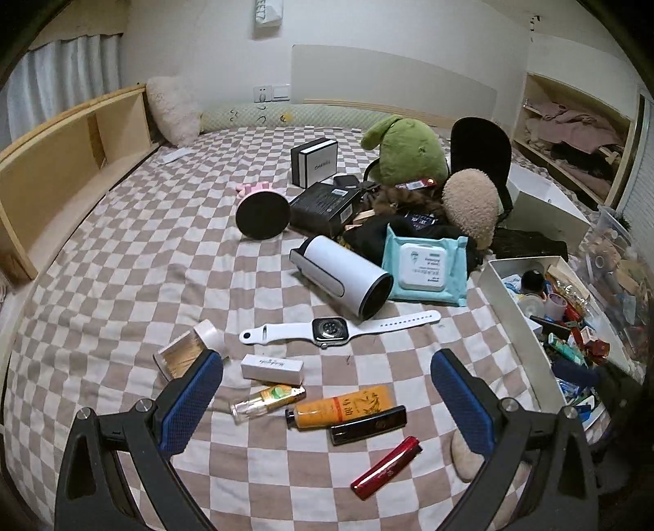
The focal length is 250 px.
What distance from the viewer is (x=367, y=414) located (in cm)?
22.8

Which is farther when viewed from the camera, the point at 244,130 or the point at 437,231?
the point at 244,130

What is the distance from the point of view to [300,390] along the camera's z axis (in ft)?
0.802

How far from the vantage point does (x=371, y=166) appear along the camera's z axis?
529mm

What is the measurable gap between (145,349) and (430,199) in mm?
540

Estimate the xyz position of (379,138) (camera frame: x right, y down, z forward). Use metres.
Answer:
(0.116, -0.300, 0.463)

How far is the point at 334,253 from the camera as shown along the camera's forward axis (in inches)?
12.83

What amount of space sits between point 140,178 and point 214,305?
0.576m

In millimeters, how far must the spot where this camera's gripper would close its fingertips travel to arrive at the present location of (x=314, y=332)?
170

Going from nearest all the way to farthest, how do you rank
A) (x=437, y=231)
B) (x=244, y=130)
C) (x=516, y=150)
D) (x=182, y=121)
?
(x=437, y=231), (x=182, y=121), (x=244, y=130), (x=516, y=150)

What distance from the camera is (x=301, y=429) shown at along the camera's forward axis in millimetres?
220

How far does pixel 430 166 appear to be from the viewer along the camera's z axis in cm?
45.3

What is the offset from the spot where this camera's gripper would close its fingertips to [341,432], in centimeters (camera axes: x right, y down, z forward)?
(1.6, 11.2, 7.9)

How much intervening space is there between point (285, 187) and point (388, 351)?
0.439 metres

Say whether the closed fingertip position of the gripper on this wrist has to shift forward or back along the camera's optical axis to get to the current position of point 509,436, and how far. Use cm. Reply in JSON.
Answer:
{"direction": "back", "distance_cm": 8.3}

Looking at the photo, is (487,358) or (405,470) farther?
(487,358)

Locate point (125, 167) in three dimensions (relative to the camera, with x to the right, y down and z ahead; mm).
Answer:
(-696, -393, 604)

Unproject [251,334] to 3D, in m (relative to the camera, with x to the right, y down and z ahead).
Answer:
(-0.090, 0.066, 0.293)

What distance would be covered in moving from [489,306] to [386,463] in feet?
0.943

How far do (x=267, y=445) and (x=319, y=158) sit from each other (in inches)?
21.84

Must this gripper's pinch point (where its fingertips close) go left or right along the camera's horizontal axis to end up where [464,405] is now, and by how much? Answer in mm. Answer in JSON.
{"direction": "right", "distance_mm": 52}

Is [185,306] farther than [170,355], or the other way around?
[185,306]

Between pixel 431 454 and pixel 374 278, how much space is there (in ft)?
0.695

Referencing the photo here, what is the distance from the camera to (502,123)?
105.8 cm

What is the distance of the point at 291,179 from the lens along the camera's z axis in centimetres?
58.9

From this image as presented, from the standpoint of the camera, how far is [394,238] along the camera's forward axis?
339 mm

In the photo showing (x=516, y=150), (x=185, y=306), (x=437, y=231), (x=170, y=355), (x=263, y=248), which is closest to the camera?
(x=170, y=355)
